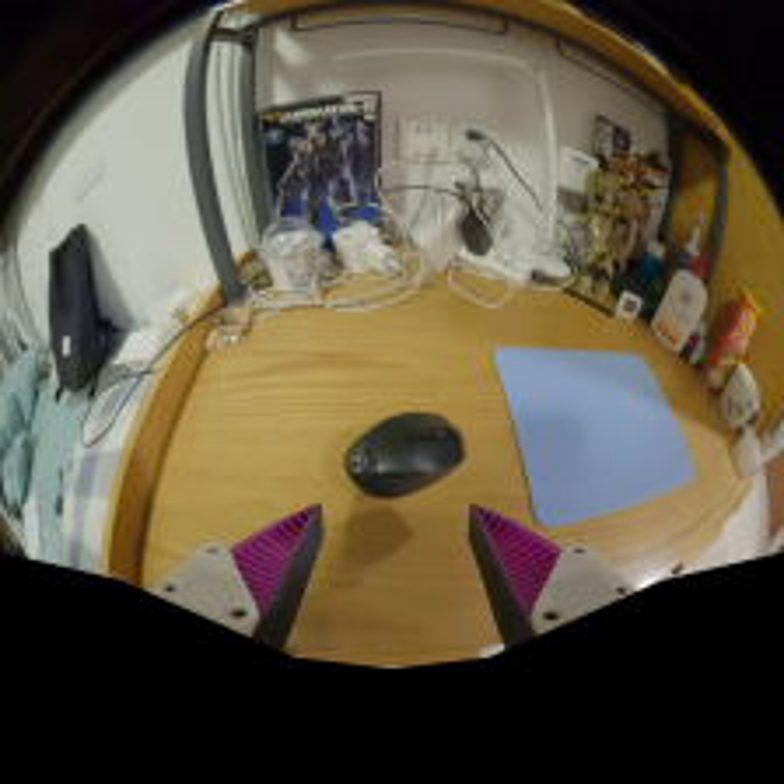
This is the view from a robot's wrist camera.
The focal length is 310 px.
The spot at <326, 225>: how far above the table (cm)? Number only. 6.5
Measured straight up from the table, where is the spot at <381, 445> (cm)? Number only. 3.3
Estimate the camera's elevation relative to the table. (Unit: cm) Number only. 24.8
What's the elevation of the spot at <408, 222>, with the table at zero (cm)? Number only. 3.5
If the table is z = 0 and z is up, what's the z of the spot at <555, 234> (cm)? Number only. 6.4
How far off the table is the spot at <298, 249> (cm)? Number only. 7.7
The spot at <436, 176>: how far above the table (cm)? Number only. 13.4
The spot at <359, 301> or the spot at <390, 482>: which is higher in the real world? spot at <390, 482>
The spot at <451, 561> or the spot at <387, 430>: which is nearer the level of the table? spot at <451, 561>
